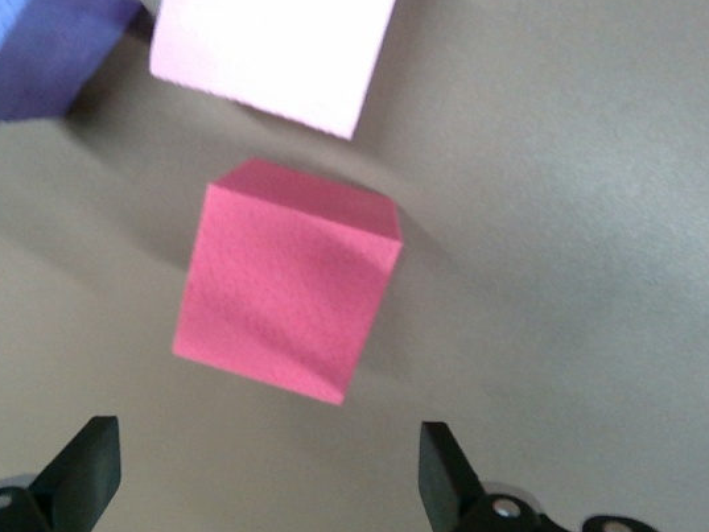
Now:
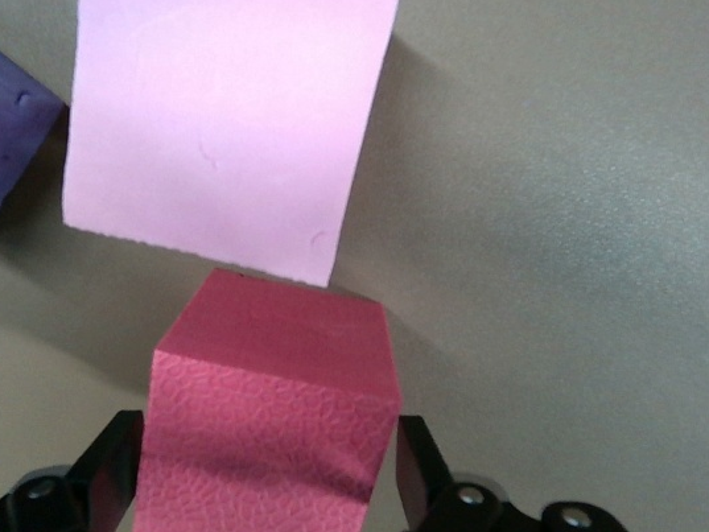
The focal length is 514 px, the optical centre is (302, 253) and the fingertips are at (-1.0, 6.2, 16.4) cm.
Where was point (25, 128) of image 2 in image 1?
[111, 18]
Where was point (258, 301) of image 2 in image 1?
[289, 178]
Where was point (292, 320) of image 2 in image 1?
[317, 191]
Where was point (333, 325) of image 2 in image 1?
[350, 199]
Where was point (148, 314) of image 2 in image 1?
[194, 197]
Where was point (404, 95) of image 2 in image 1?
[426, 13]
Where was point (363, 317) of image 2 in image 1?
[376, 201]
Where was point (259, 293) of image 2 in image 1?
[290, 175]
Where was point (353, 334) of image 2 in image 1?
[366, 206]
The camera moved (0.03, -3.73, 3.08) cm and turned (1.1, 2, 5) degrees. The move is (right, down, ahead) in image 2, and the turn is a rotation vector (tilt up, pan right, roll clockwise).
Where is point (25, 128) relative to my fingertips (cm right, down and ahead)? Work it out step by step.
Same point in image 1: (111, 18)
Lens distortion: small
With the camera's turn undone = (111, 18) rotated by (-1.1, -2, -5) degrees = (72, 45)
Parallax in y = 45 − 128 = -83 px
Pixels from centre = 45 − 253 = -208 px
Depth = (focal length × move down − pixels from centre × move ahead) ÷ parallax = (514 × (-3.73) − (-208) × 3.08) ÷ (-83) = (-1917.22 − (-640.64)) ÷ (-83) = -1276.58 ÷ (-83) = 15.4 cm
Right of the camera = (x − centre x) × depth ÷ focal length = (25 − 302) × 15.4 ÷ 514 = -8.3 cm
Down from the camera = (y − centre y) × depth ÷ focal length = (128 − 253) × 15.4 ÷ 514 = -3.7 cm
Offset = (right, down, depth) − fingertips = (-8.3, -3.7, 15.4) − (-1.0, 6.2, 16.4) = (-7.3, -9.9, -1.0) cm
Would closing now pinch that exact spot? no
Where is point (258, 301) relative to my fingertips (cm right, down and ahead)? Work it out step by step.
Same point in image 1: (289, 178)
Lens distortion: small
With the camera's turn undone = (289, 178) rotated by (-1.1, -2, -5) degrees = (265, 190)
Parallax in y = 190 − 301 = -111 px
Pixels from centre = 190 − 253 = -63 px
Depth = (focal length × move down − pixels from centre × move ahead) ÷ parallax = (514 × (-3.73) − (-63) × 3.08) ÷ (-111) = (-1917.22 − (-194.04)) ÷ (-111) = -1723.18 ÷ (-111) = 15.5 cm
Right of the camera = (x − centre x) × depth ÷ focal length = (258 − 302) × 15.5 ÷ 514 = -1.3 cm
Down from the camera = (y − centre y) × depth ÷ focal length = (301 − 253) × 15.5 ÷ 514 = 1.4 cm
Offset = (right, down, depth) − fingertips = (-1.3, 1.4, 15.5) − (-1.0, 6.2, 16.4) = (-0.3, -4.8, -0.9) cm
Would closing now pinch that exact spot? no
